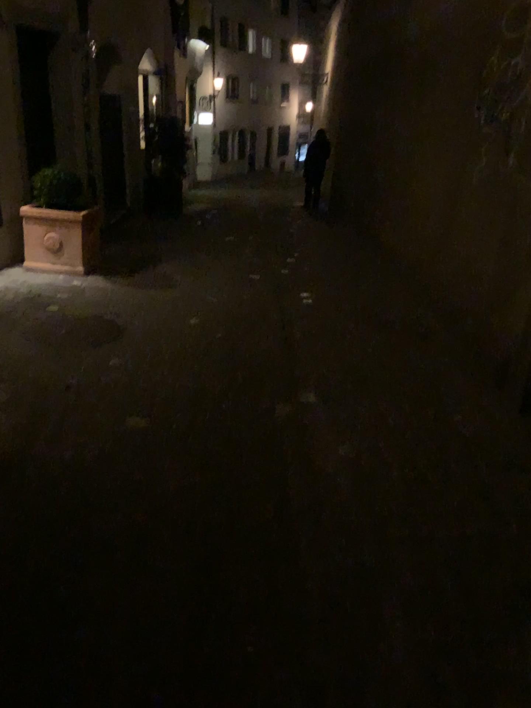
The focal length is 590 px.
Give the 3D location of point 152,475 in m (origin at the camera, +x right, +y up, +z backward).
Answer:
(-0.46, -0.53, -2.39)

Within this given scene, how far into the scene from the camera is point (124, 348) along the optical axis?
146 inches

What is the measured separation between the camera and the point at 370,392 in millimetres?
3242

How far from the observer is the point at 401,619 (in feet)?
5.79

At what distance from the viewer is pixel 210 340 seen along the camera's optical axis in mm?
3922

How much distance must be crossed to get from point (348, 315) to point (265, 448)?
2.10 metres

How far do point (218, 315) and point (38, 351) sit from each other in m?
1.36

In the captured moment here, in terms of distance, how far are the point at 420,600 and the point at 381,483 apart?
0.63 metres

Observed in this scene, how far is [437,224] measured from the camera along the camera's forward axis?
457 centimetres

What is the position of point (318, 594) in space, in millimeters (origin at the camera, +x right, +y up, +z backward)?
(168, -778, -1842)

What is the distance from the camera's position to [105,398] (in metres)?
3.02

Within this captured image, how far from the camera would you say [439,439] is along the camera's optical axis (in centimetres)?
277

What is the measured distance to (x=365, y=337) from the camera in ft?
13.4

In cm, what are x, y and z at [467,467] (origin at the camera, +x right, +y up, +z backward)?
(88, -52, -254)

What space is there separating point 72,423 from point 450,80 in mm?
3636

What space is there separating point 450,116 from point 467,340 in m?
1.81

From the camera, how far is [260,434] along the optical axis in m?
2.79

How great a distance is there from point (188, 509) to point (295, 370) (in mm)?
1476
